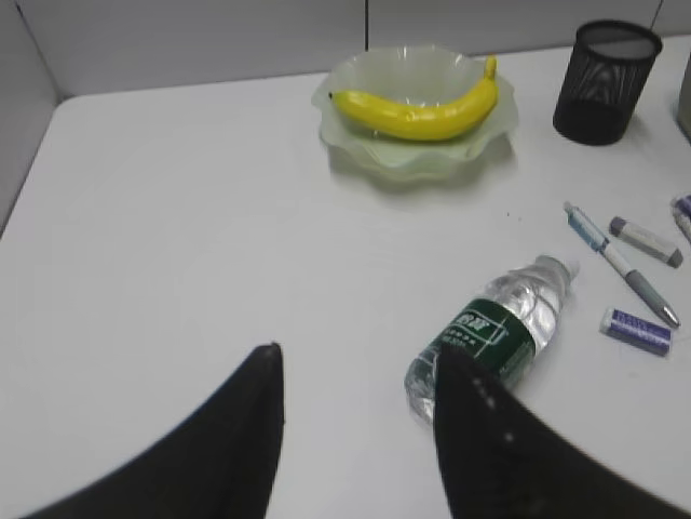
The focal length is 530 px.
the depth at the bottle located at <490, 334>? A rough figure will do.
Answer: 353 millimeters
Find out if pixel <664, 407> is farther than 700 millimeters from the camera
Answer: no
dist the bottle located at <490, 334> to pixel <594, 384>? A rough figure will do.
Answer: 100 millimeters
